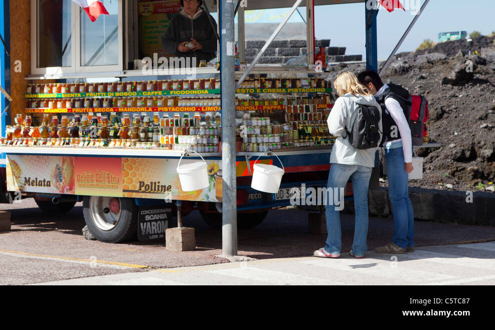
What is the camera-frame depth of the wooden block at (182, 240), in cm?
920.3
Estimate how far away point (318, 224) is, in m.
10.45
